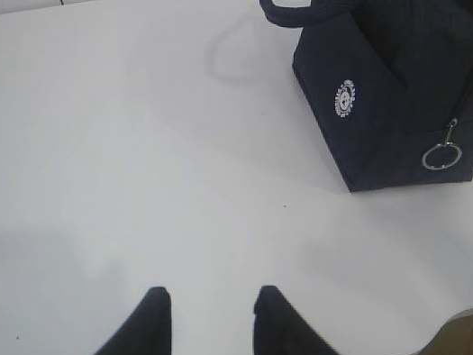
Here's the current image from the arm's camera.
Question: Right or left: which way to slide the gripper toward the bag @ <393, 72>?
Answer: Right

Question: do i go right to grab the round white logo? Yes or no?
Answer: Yes

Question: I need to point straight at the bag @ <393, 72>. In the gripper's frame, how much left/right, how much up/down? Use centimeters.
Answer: Right: 15.0 centimeters, up: 4.0 centimeters

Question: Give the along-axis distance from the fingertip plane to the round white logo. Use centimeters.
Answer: 34.5 centimeters

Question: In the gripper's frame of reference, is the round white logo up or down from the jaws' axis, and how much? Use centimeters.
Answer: Up: 1.0 centimeters

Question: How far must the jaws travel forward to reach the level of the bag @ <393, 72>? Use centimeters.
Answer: 27.5 centimeters

